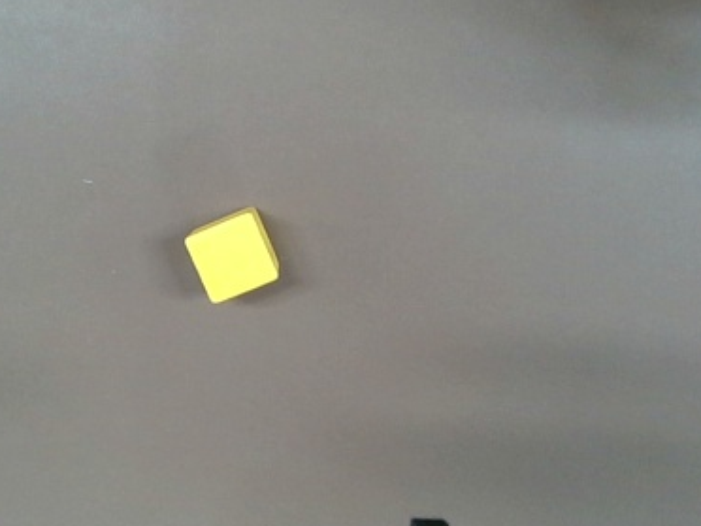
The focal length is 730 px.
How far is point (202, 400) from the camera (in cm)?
56.4
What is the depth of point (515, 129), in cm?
51.2
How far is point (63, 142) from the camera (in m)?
0.53
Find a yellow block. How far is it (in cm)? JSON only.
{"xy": [230, 249], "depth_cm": 49.1}
